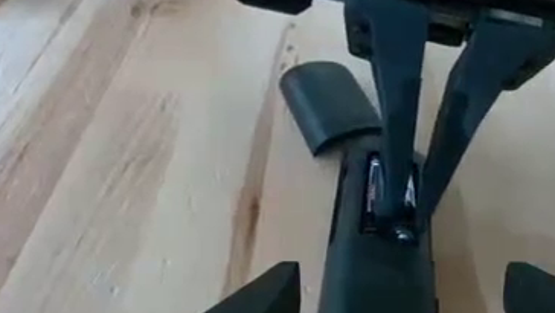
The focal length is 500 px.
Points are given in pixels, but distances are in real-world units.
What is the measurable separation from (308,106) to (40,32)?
170 mm

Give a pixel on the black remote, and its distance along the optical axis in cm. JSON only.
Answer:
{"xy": [375, 307], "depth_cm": 14.5}

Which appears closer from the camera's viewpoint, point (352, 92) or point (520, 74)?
point (520, 74)

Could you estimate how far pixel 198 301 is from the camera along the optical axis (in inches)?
7.09

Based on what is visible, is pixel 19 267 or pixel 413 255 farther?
pixel 19 267

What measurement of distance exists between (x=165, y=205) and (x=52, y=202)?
0.04 metres

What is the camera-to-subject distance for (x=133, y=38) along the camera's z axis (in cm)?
31.3

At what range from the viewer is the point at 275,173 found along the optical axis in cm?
22.8

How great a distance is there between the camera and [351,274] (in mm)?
157

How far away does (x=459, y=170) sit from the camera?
0.23 metres

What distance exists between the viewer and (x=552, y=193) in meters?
0.22

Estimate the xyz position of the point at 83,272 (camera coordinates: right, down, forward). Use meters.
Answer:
(-0.070, 0.043, 0.191)

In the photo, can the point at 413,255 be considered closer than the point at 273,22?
Yes

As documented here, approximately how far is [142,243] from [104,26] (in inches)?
6.78

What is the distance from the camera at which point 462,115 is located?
0.554 ft

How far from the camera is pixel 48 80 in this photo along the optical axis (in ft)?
0.92

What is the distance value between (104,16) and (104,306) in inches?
8.26

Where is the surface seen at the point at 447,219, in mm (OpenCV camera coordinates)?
(74, 27, 206)
